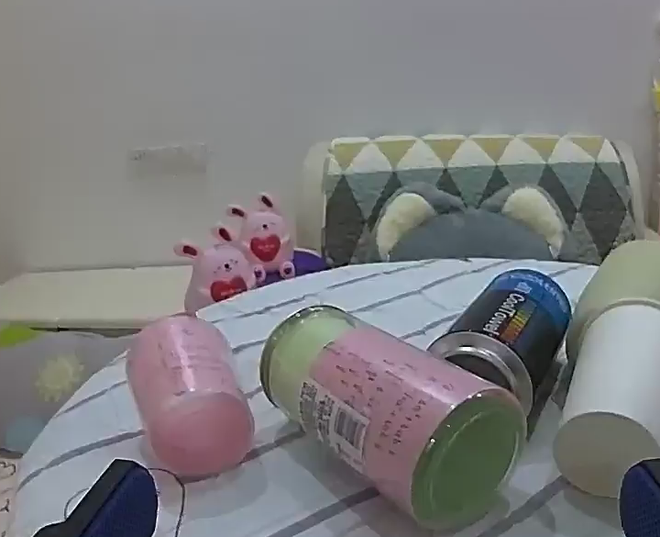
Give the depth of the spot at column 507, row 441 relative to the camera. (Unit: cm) 22.3 cm
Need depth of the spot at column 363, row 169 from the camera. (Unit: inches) 47.8 in
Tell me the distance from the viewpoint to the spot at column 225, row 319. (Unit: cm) 48.2 cm
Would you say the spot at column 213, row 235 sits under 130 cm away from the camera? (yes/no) yes
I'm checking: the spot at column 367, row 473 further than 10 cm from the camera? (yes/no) yes
